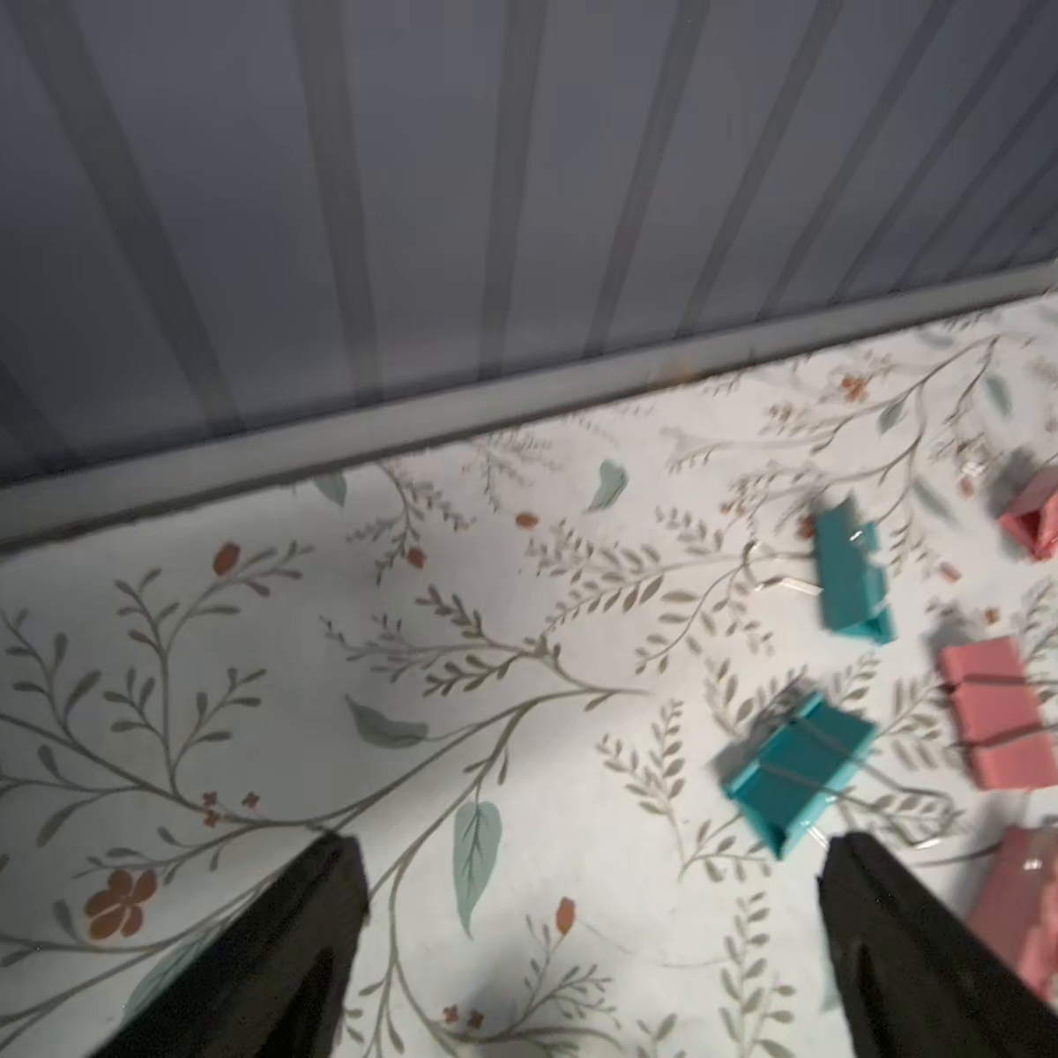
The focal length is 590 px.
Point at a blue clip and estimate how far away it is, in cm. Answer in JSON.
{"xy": [806, 762], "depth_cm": 19.4}
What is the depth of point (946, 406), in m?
0.312
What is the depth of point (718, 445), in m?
0.266
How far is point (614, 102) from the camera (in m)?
0.200
